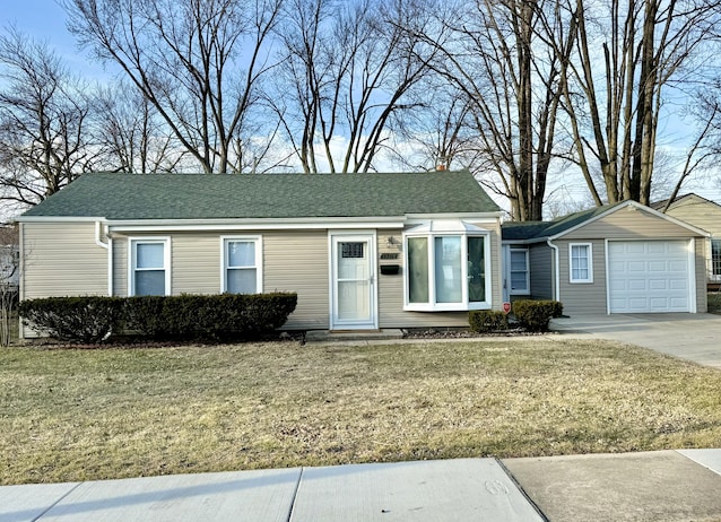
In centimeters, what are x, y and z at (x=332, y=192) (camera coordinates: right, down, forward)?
(-74, -182, 1351)

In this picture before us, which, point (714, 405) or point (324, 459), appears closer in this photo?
point (324, 459)

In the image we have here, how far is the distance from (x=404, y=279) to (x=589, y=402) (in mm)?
6725

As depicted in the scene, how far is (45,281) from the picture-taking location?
38.5 ft

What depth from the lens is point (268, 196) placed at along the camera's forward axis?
43.1 feet

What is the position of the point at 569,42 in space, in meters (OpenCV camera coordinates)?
(8.29, -8.70, 20.21)

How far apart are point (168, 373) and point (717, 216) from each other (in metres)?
29.3

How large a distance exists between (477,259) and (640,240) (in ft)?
20.9

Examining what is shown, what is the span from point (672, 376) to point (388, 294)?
6368 millimetres

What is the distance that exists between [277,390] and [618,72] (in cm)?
1950

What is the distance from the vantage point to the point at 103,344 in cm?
1076

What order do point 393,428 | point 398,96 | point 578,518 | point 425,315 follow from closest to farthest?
point 578,518
point 393,428
point 425,315
point 398,96

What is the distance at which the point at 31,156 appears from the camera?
23370 millimetres

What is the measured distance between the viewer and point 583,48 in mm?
19804

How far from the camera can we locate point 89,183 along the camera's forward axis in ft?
44.5

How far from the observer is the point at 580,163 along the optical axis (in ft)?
67.3

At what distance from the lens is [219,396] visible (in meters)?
6.17

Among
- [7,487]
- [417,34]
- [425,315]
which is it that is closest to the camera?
[7,487]

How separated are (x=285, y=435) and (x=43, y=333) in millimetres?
9292

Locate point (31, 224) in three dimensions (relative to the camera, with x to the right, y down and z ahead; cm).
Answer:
(-757, -84, 1169)

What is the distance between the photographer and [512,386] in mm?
6318

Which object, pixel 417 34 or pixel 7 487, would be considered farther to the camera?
pixel 417 34

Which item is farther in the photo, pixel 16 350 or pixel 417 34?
pixel 417 34
